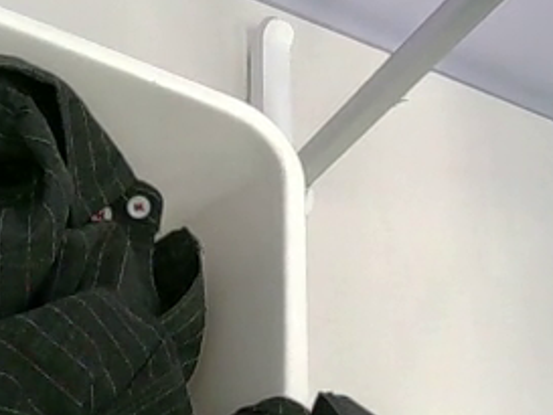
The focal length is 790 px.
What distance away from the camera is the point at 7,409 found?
238mm

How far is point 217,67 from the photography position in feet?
2.267

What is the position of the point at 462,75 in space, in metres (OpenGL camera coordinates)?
(0.191, 0.135, -0.884)

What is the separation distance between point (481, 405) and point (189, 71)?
35.8 centimetres

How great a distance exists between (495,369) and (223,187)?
34.4cm

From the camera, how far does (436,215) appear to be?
2.405ft

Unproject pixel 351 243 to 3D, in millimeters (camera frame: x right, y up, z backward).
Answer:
(59, -31, -658)

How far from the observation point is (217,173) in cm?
42.9

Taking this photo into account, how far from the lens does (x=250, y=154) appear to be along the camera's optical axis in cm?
41.7

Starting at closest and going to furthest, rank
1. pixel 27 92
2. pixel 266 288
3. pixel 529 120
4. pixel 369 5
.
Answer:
1. pixel 27 92
2. pixel 266 288
3. pixel 369 5
4. pixel 529 120

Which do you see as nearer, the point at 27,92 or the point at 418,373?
the point at 27,92

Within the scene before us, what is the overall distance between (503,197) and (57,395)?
2.040 feet

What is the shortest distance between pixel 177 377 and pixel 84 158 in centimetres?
10.9

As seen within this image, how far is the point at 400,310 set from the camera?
0.645 m

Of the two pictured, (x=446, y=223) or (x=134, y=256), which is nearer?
(x=134, y=256)

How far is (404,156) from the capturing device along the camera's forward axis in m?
0.756

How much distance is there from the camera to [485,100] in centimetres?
88.0

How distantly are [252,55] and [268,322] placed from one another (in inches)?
15.45

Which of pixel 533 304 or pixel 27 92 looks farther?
pixel 533 304

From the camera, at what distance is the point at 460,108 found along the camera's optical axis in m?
0.847

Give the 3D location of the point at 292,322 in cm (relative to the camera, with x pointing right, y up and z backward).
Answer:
(0.7, -5.2, -35.7)

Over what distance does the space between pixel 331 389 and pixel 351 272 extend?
11.1 centimetres

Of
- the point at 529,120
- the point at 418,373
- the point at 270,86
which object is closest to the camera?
the point at 418,373
